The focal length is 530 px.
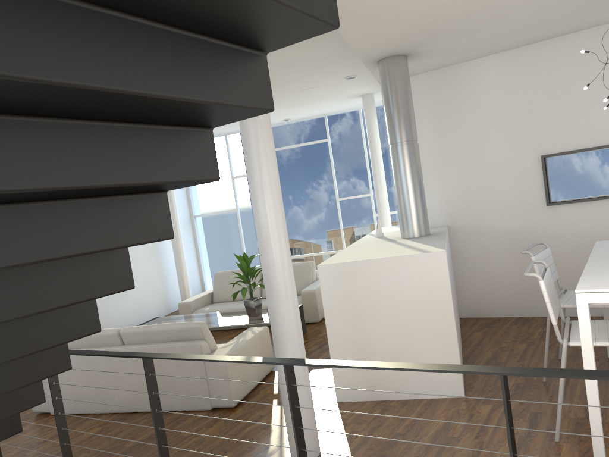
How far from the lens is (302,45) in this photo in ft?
13.1

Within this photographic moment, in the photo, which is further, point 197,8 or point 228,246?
point 228,246

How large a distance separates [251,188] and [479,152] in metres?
2.71

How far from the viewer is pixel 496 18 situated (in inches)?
131

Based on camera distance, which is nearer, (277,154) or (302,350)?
(302,350)

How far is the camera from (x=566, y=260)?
13.9ft

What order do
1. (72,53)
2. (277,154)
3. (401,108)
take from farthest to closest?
(277,154) > (401,108) > (72,53)

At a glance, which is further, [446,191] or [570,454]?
[446,191]

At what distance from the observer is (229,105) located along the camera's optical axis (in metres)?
1.37

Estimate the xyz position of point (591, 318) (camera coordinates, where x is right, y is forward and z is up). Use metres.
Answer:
(2.26, 4.15, -0.60)

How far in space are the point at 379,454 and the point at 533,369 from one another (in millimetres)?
1339

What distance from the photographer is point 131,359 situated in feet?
11.5

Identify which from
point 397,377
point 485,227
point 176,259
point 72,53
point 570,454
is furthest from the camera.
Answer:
point 176,259

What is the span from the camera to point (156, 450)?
2898mm

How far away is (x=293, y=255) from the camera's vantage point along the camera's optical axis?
7863mm

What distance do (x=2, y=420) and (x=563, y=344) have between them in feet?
7.97

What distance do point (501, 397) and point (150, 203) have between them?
7.25 feet

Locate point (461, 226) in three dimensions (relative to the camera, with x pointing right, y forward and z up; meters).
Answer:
(1.38, 4.65, 0.14)

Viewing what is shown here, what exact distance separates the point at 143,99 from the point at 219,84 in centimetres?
24

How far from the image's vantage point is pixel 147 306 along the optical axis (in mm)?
6801

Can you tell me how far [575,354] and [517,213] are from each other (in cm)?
137

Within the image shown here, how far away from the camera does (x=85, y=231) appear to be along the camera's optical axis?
60.4 inches

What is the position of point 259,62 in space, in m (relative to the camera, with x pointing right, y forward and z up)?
(-0.13, 1.49, 0.51)
